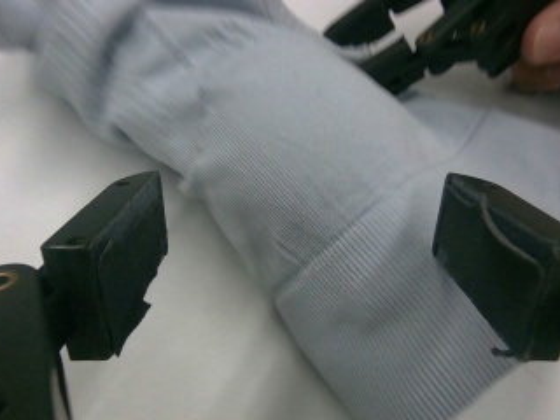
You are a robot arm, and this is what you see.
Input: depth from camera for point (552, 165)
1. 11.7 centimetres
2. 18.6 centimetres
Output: 2
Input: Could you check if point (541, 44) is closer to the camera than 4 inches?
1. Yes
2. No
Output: 2
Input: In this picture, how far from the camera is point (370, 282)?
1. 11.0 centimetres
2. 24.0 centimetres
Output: 1
